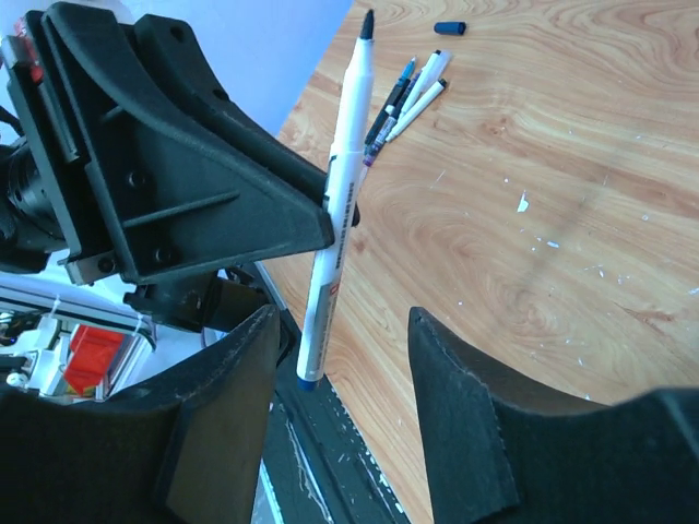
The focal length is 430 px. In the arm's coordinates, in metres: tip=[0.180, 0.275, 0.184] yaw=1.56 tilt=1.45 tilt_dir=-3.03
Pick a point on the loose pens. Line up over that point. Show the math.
Loose pens: pixel (413, 87)
Spot straight below the gripper: (328, 315)
Offset right in the image ≈ -0.059 m, ignoring height (the point only appears right of the landing spot because of the viewpoint)
Offset up in the image ≈ 0.328 m
Image right, in the arm's axes = (cos(yaw), sin(yaw)) = (cos(1.56), sin(1.56)) = (0.011, 1.000)
Image up, in the arm's axes = (-sin(yaw), cos(yaw)) = (-1.000, 0.011)
Move = offset right × image right + offset up × image up = -0.059 × (0.011, 1.000) + 0.328 × (-1.000, 0.011) = (-0.329, -0.055) m
New position = tip + move = (0.180, 0.275) + (-0.329, -0.055) = (-0.149, 0.220) m
Distance to move = √((-0.329)² + (-0.055)²) = 0.334 m
Lined up before the move (within 0.02 m)? 0.334 ≥ 0.02, so no
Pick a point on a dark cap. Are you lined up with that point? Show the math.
Dark cap: pixel (449, 27)
Spot straight below the gripper: (328, 315)
Offset right in the image ≈ -0.004 m
Offset up in the image ≈ 0.368 m
Image right, in the arm's axes = (cos(yaw), sin(yaw)) = (cos(1.56), sin(1.56)) = (0.011, 1.000)
Image up, in the arm's axes = (-sin(yaw), cos(yaw)) = (-1.000, 0.011)
Move = offset right × image right + offset up × image up = -0.004 × (0.011, 1.000) + 0.368 × (-1.000, 0.011) = (-0.368, 0.000) m
New position = tip + move = (0.180, 0.275) + (-0.368, 0.000) = (-0.188, 0.275) m
Distance to move = √((-0.368)² + 0.000²) = 0.368 m
Lined up (within 0.02 m)? 0.368 ≥ 0.02, so no
